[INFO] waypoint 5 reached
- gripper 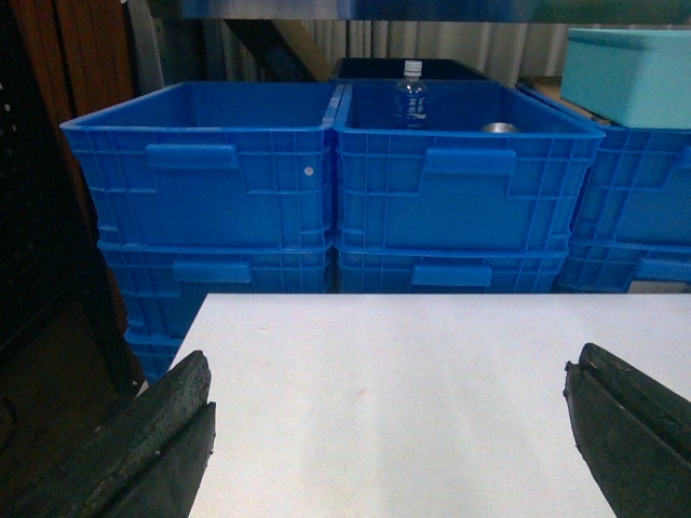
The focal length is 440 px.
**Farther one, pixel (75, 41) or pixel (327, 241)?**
Pixel (75, 41).

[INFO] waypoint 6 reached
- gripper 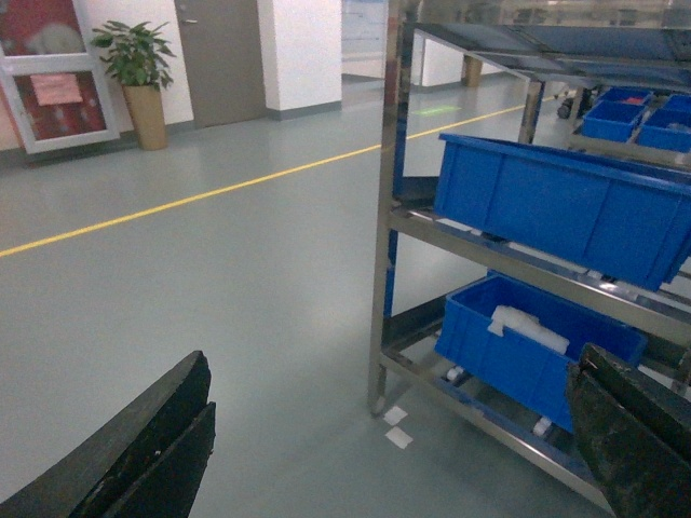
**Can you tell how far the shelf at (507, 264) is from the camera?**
803 millimeters.

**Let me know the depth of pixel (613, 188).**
709 millimeters.

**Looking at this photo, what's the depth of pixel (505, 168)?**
824 millimeters.

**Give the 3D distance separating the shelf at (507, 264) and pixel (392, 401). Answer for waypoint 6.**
744 millimeters.

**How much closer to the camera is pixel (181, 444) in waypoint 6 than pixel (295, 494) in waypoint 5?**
255 millimeters.

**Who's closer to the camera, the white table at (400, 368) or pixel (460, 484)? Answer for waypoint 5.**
Pixel (460, 484).

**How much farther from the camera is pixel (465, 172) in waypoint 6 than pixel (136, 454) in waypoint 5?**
809 millimeters.

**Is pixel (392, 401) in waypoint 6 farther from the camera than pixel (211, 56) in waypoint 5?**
Yes.

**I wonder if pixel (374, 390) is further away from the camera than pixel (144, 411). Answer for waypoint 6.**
Yes.

